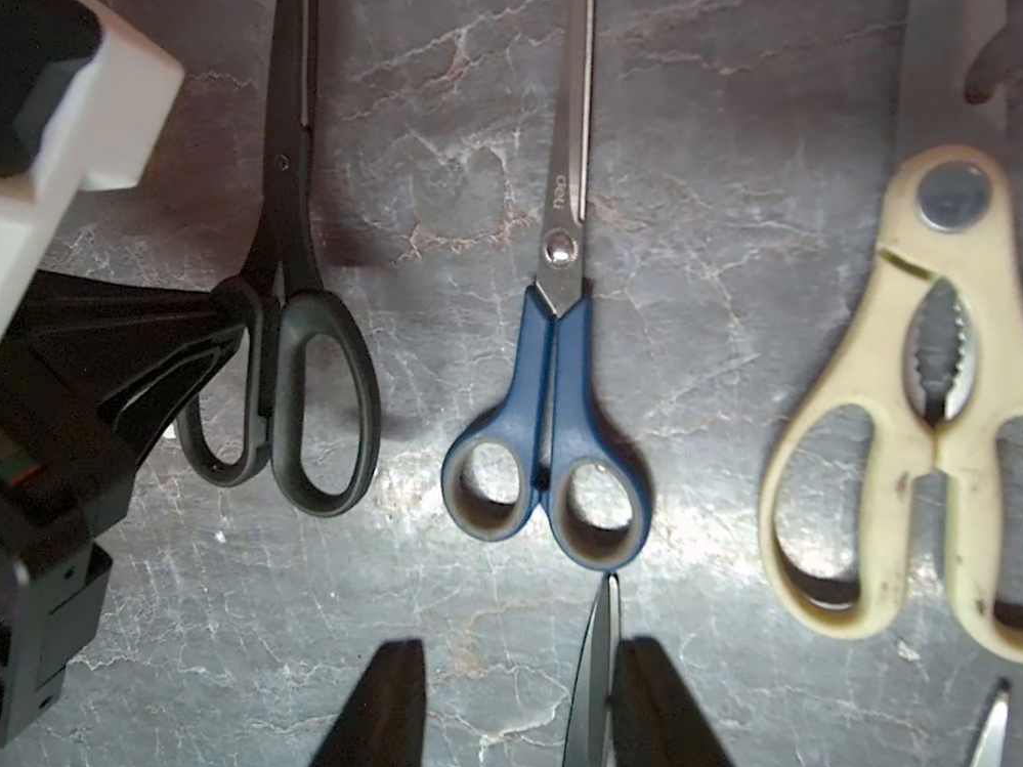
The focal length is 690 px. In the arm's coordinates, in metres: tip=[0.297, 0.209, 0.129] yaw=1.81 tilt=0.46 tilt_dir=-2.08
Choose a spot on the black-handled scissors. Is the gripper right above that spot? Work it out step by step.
Black-handled scissors: pixel (293, 283)
Going straight down, the gripper lands at: (649, 412)
Offset right in the picture ~ -0.110 m
Offset up in the picture ~ 0.033 m
Picture right, in the arm's axes = (cos(yaw), sin(yaw)) = (cos(1.81), sin(1.81)) = (-0.237, 0.972)
Picture up, in the arm's axes = (-sin(yaw), cos(yaw)) = (-0.972, -0.237)
Move = offset right * picture right + offset up * picture up = -0.110 * (-0.237, 0.972) + 0.033 * (-0.972, -0.237) = (-0.006, -0.115) m
Goal = tip + move = (0.297, 0.209) + (-0.006, -0.115) = (0.291, 0.094) m
Length of the move = sqrt((-0.006)**2 + (-0.115)**2) = 0.115 m
Lined up (within 0.02 m)? 0.115 >= 0.02, so no
